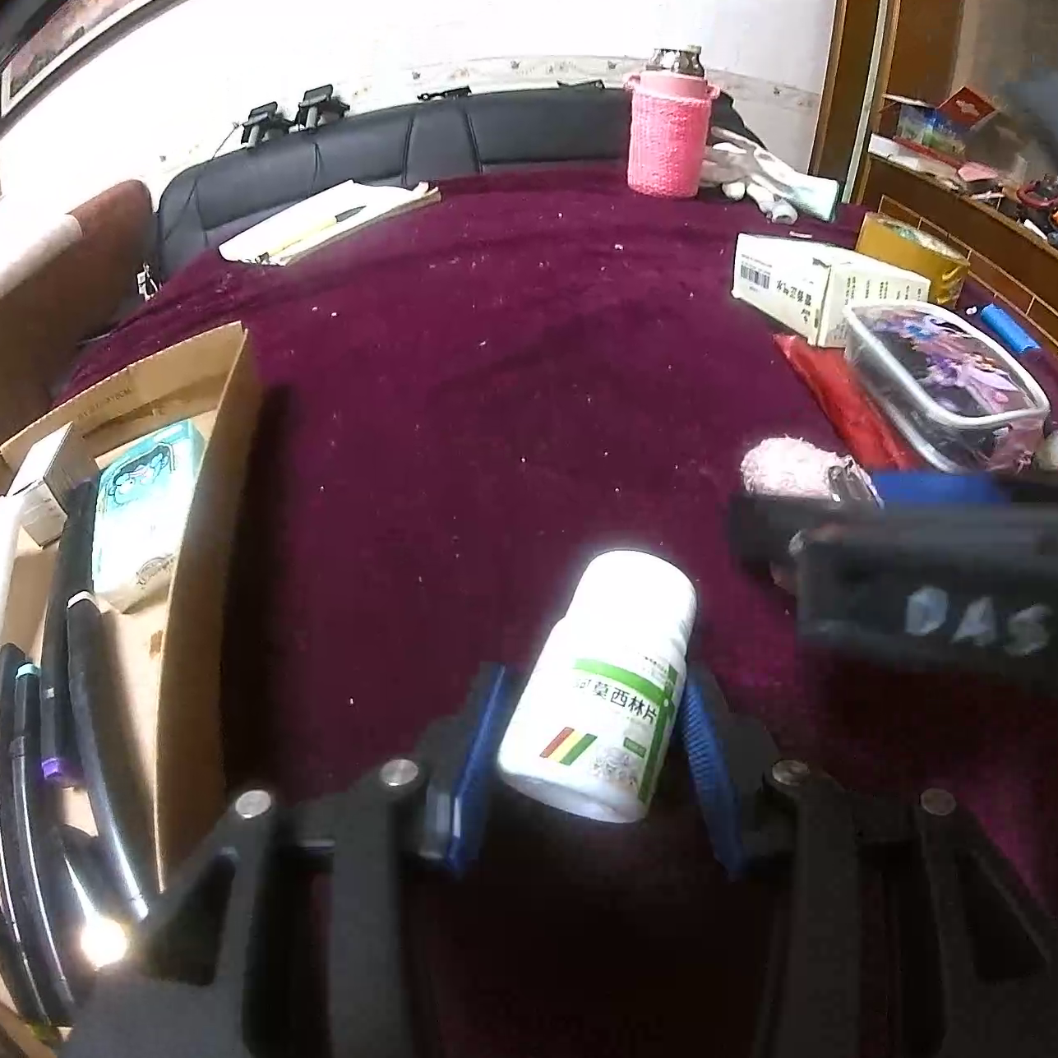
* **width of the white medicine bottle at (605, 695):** 32 millimetres
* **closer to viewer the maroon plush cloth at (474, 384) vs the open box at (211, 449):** the open box
